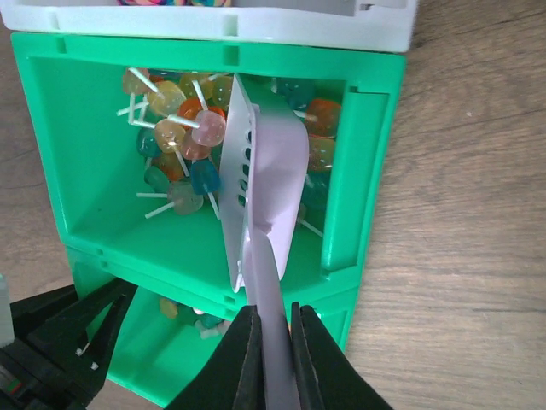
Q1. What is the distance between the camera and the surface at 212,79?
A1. 18.9 centimeters.

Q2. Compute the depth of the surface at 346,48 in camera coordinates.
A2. 11.5 centimeters.

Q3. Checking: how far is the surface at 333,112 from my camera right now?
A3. 17.5 centimeters.

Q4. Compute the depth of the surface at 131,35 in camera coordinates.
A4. 13.3 centimeters.

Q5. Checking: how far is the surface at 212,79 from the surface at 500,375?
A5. 25.4 centimeters.

